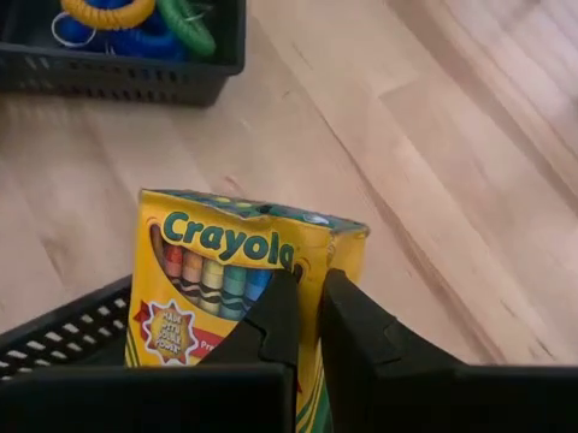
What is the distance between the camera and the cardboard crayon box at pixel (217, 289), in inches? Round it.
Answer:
Looks like 5 inches.
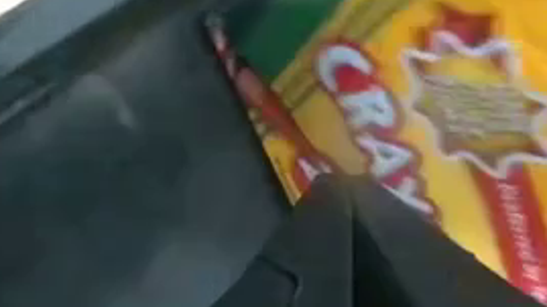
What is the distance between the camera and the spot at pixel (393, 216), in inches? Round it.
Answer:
Looks like 3 inches.
